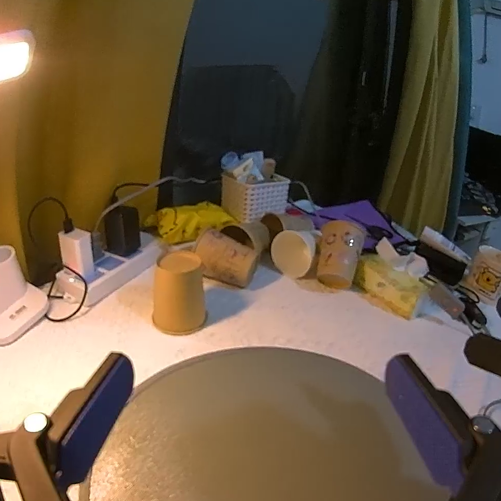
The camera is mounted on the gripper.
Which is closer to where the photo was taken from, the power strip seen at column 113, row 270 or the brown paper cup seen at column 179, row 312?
the brown paper cup
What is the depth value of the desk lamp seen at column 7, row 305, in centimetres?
31.0 cm
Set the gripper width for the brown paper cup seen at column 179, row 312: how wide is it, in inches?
2.3 in
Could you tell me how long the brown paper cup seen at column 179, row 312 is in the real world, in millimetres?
97 mm
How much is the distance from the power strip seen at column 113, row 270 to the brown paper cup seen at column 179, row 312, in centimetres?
13.8 cm
